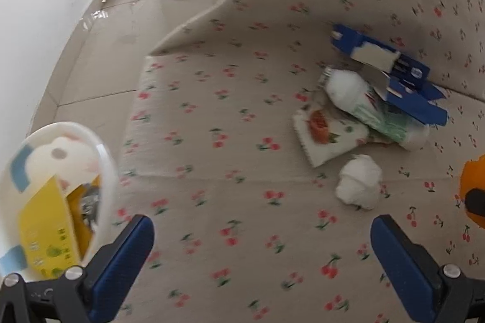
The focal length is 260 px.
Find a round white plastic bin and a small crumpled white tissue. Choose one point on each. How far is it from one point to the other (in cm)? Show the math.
Round white plastic bin: at (49, 204), depth ≈ 21.1 cm
Small crumpled white tissue: at (358, 181), depth ≈ 18.0 cm
Difference across the image ≈ 31.4 cm
Depth difference = 21.1 − 18.0 = 3.1 cm
Distance = √(difference across the image² + depth difference²) = √(31.4² + 3.1²) = 31.6 cm
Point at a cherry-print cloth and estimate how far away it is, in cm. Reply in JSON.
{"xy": [256, 242], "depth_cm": 17.0}
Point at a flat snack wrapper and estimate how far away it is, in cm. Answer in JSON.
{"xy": [327, 138], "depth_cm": 20.6}
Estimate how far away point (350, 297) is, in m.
0.152
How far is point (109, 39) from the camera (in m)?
0.760
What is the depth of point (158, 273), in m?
0.149
